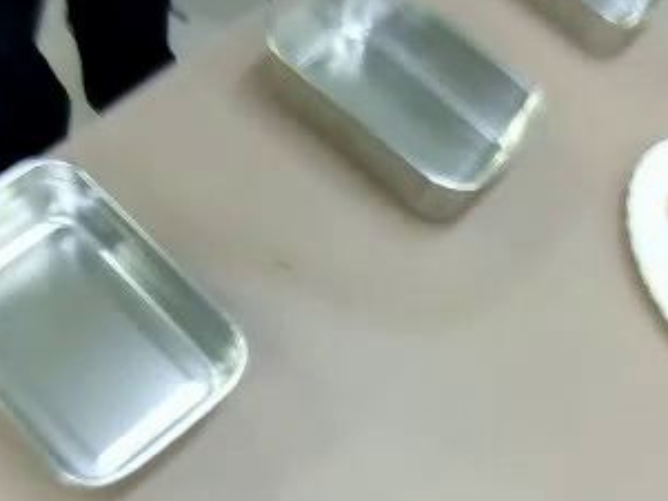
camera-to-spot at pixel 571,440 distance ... 50.5cm
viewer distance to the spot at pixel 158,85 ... 56.5cm
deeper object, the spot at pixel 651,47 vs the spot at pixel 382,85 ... The spot at pixel 651,47
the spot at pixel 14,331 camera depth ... 45.4cm
